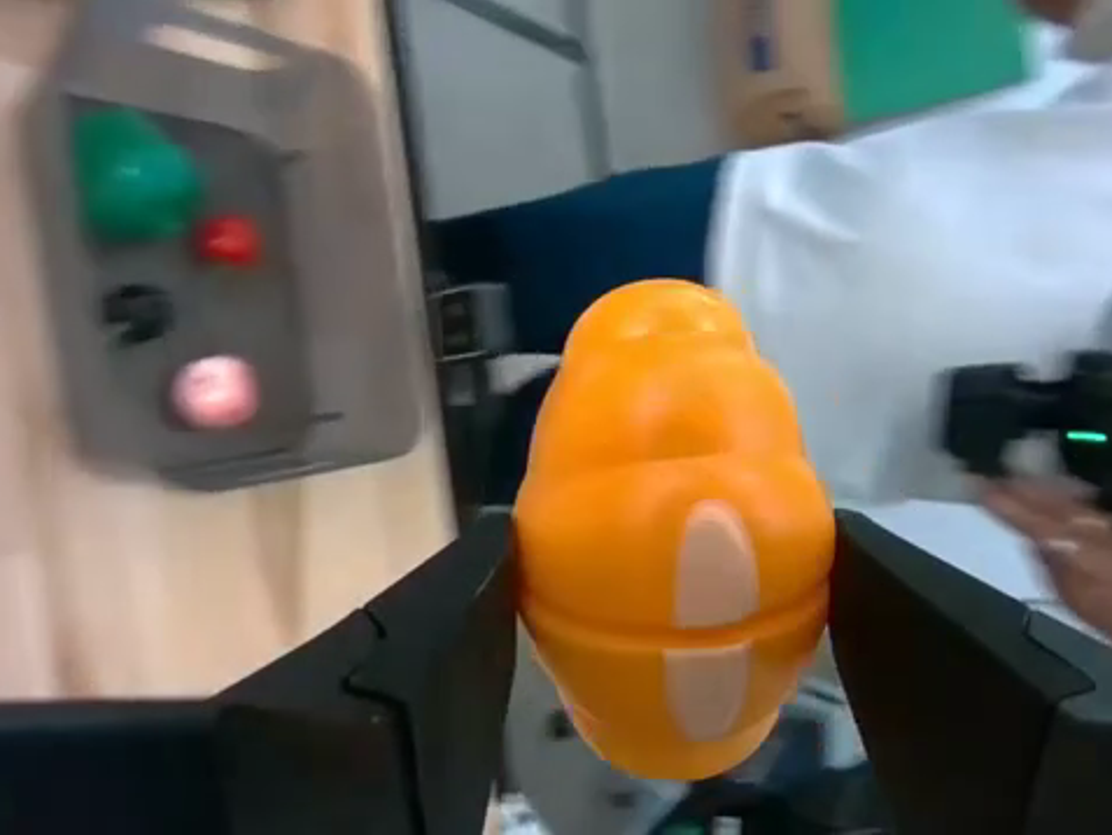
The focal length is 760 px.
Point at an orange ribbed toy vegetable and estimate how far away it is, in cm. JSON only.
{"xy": [674, 516], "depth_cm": 8.7}
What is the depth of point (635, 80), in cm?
258.8
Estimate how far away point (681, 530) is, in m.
0.087
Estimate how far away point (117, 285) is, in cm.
34.9
